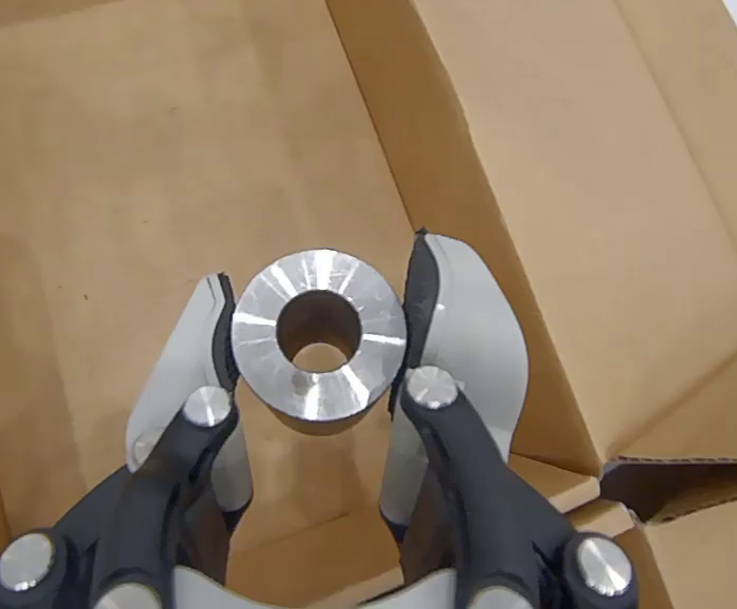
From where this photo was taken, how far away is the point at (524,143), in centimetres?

About 20.0 cm.

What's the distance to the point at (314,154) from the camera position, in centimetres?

Roughly 24.2 cm.

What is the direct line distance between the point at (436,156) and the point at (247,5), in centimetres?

I'd say 13.6 cm.

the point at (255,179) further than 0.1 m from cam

yes

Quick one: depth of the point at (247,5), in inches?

About 9.8 in from the camera.

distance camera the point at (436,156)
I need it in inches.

Its depth is about 8.3 in.

